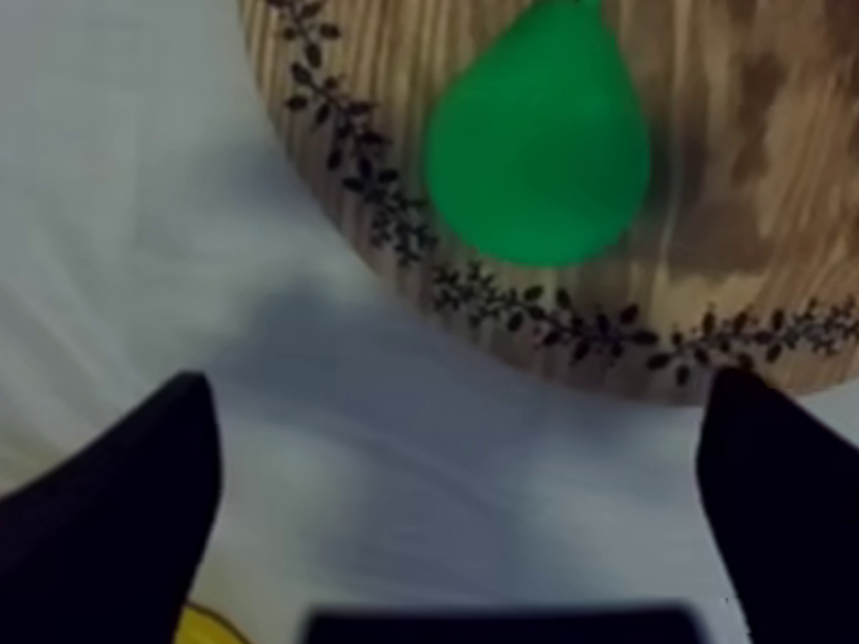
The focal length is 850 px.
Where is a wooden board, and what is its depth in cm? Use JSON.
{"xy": [761, 276], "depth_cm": 28.9}
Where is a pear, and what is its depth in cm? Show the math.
Position in the image: (537, 153)
Edges: (501, 35), (570, 265)
Size in the image = √((570 − 501)² + (265 − 35)²) = 240 px
Physical size ≈ 7.2 cm
Distance = focal length × physical size / size in the image = 850 × 7.2 / 240 = 25.5 cm
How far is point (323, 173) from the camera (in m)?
0.29
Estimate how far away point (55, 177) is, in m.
0.33
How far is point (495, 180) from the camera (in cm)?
24.3
